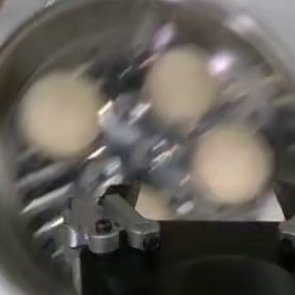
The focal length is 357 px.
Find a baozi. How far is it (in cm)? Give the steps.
Location: (231, 163)
Edge pixels: (208, 135), (258, 194)
Size in pixels = sqrt((258 - 208)**2 + (194 - 135)**2) = 77 px
Real size ~ 7.0 cm
Distance = focal length * real size / size in pixels = 357 * 7.0 / 77 = 32.5 cm
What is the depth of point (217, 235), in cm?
15.7
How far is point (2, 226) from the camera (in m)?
0.28
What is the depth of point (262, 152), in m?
0.33
